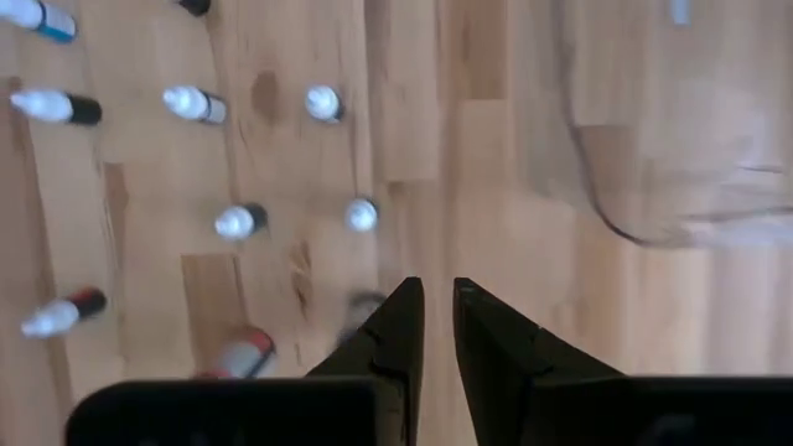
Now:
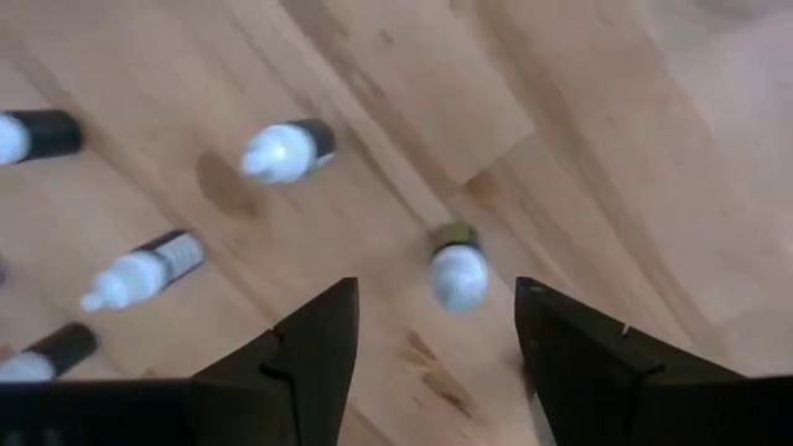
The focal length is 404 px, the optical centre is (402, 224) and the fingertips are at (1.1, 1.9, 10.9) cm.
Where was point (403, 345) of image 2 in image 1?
[297, 249]
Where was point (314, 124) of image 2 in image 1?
[340, 101]
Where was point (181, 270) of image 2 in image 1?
[211, 119]
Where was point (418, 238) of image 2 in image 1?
[348, 192]
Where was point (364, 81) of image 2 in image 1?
[378, 101]
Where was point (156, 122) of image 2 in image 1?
[254, 34]
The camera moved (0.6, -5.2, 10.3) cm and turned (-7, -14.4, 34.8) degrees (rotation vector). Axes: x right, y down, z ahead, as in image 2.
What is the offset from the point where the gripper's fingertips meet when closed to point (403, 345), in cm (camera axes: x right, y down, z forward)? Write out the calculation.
Match in image 1: (297, 249)
Lens distortion: small
With the camera's turn undone = (297, 249) rotated by (7, 14.4, -34.8) degrees = (413, 226)
Disparity in y = 226 - 345 = -119 px
Pixels from centre = 226 - 224 = 2 px
Depth = (focal length * move down - pixels from centre * move ahead) / disparity = (404 * (-5.2) - 2 * 10.3) / (-119) = (-2100.8 - 20.6) / (-119) = -2121.4 / (-119) = 17.8 cm
Right of the camera = (x - centre x) * depth / focal length = (403 - 402) * 17.8 / 404 = 0.0 cm
Down from the camera = (y - centre y) * depth / focal length = (345 - 224) * 17.8 / 404 = 5.3 cm
From the fingertips = (right, down, depth) - fingertips = (0.0, 5.3, 17.8) - (1.1, 1.9, 10.9) = (-1.1, 3.4, 6.9) cm
Between the fingers? no
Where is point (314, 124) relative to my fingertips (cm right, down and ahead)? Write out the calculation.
Match in image 1: (340, 101)
Lens distortion: small
With the camera's turn undone = (340, 101) rotated by (7, 14.4, -34.8) degrees = (361, 81)
Disparity in x = 361 - 314 = 47 px
Pixels from centre = 361 - 402 = -41 px
Depth = (focal length * move right - pixels from centre * move ahead) / disparity = (404 * 0.6 - (-41) * 10.3) / 47 = (242.4 - (-422.3)) / 47 = 664.7 / 47 = 14.1 cm
Right of the camera = (x - centre x) * depth / focal length = (314 - 402) * 14.1 / 404 = -3.1 cm
Down from the camera = (y - centre y) * depth / focal length = (124 - 224) * 14.1 / 404 = -3.5 cm
From the fingertips = (right, down, depth) - fingertips = (-3.1, -3.5, 14.1) - (1.1, 1.9, 10.9) = (-4.2, -5.4, 3.2) cm
Between the fingers? no
